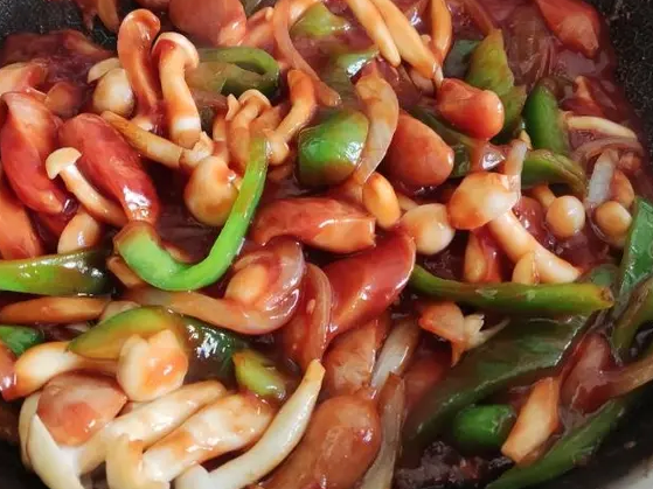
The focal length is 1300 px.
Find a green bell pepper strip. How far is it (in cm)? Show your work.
Pixel: (497, 369)
Edges: (403, 439), (616, 276)
Span in pixels = sqrt((616 - 403)**2 + (439 - 276)**2) = 268 px
Actual span ~ 6.9 cm
Distance from the camera = focal length * actual span / span in pixels = 1300 * 6.9 / 268 = 33.5 cm
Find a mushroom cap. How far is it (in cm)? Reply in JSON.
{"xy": [49, 455], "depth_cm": 31.2}
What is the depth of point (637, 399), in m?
0.334
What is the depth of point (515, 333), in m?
0.343
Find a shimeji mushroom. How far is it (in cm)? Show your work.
Pixel: (96, 447)
Edges: (26, 466), (224, 391)
Span in pixels = sqrt((224 - 26)**2 + (466 - 391)**2) = 212 px
Actual span ~ 5.2 cm
Distance from the camera = focal length * actual span / span in pixels = 1300 * 5.2 / 212 = 31.9 cm
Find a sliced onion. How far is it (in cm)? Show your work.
Pixel: (220, 309)
Edges: (126, 295), (289, 319)
Span in pixels = sqrt((289 - 126)**2 + (319 - 295)**2) = 165 px
Actual span ~ 4.2 cm
Distance from the camera = focal length * actual span / span in pixels = 1300 * 4.2 / 165 = 33.1 cm
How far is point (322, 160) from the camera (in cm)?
35.6
